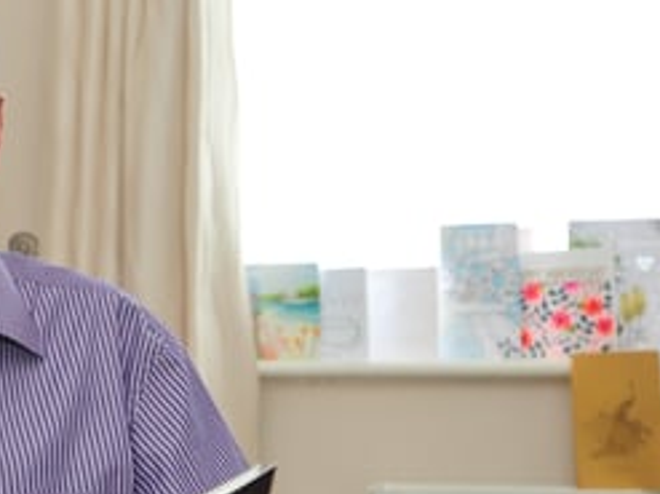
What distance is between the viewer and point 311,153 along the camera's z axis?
279 cm

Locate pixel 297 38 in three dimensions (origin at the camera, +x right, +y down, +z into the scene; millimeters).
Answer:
(-59, -373, 2812)

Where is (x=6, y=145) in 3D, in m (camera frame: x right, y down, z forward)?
(-0.57, -0.18, 2.72)

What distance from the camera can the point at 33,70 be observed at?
2732mm

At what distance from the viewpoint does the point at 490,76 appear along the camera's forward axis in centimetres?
278

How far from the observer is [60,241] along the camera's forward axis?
101 inches

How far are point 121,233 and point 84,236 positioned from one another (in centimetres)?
6

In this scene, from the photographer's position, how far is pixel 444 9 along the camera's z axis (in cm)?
280

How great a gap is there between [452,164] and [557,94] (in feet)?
0.71

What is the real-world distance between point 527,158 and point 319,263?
41 centimetres

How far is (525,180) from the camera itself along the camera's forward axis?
2.76 meters

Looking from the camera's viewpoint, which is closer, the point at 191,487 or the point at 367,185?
the point at 191,487

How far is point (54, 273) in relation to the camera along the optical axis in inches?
62.4

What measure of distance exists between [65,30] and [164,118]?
226mm

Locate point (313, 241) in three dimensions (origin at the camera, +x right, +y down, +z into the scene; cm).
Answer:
(-3, -1, 277)

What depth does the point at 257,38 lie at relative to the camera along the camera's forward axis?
2.80 metres

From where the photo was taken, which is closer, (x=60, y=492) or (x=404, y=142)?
(x=60, y=492)

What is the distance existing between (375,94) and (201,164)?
40 cm

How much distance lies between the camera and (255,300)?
106 inches

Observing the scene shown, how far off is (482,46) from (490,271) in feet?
1.38
